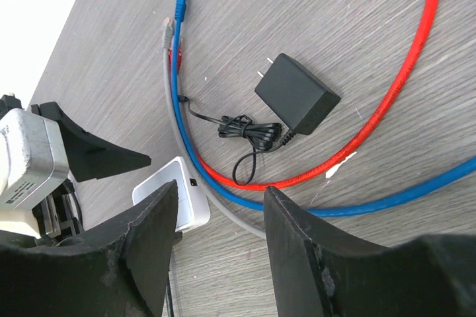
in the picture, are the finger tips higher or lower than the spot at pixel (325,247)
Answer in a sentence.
The finger tips are higher in the picture.
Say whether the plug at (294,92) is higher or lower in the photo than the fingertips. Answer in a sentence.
In the photo, the plug at (294,92) appears higher than the fingertips.
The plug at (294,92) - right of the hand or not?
yes
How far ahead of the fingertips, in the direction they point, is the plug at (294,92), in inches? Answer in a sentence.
In the pointing direction, the distance still to close between the jaws and the plug at (294,92) is 3.0 inches.
